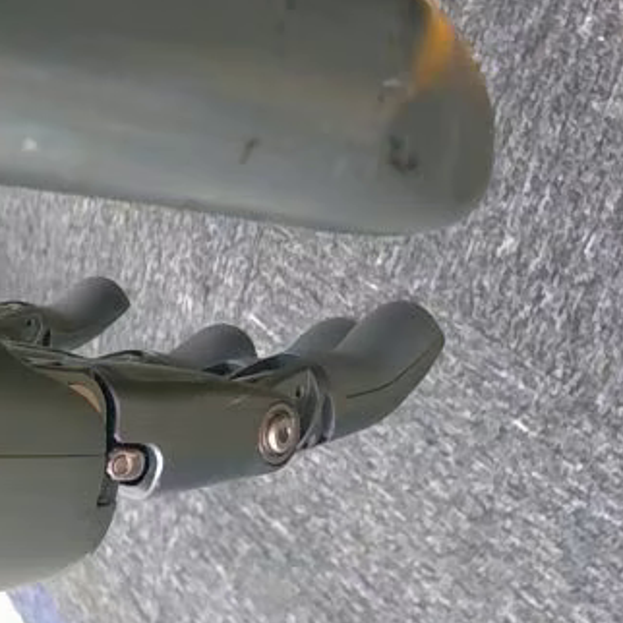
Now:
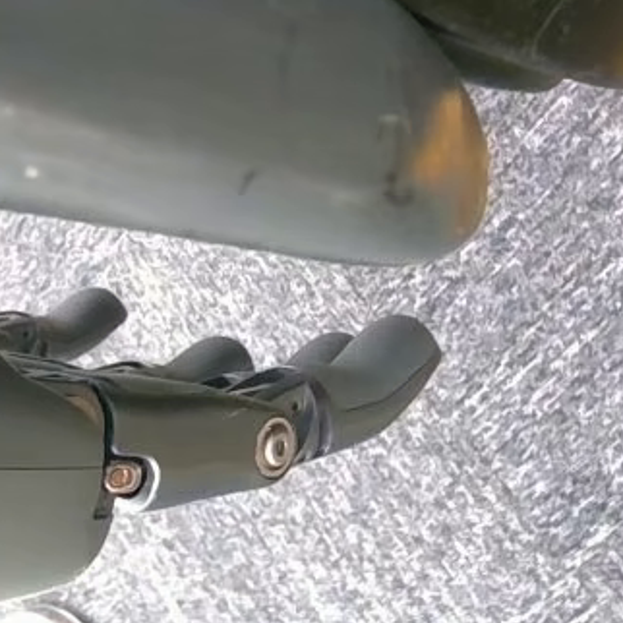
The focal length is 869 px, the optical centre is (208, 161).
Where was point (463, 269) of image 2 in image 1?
[594, 268]
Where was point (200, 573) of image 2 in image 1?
out of view
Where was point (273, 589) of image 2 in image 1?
out of view
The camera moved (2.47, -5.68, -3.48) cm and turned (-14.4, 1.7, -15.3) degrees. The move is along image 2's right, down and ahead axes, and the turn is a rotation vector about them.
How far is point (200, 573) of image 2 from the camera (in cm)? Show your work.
Same point in image 1: out of view, so can't triangulate
Depth by eye ≈ 46.2 cm
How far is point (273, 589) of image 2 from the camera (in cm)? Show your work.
Same point in image 1: out of view, so can't triangulate
Depth by eye ≈ 43.7 cm
